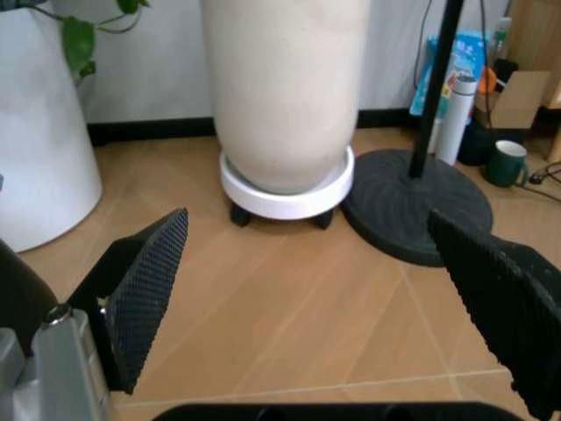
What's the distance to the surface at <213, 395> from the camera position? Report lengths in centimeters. 51.7 centimeters
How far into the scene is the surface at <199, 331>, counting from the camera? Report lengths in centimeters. 59.9 centimeters
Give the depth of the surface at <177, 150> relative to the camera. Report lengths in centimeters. 112.7 centimeters
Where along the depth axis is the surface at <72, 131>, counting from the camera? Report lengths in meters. 0.777 meters
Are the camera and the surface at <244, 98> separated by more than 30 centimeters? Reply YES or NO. YES
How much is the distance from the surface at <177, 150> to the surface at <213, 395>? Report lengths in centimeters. 80.2 centimeters
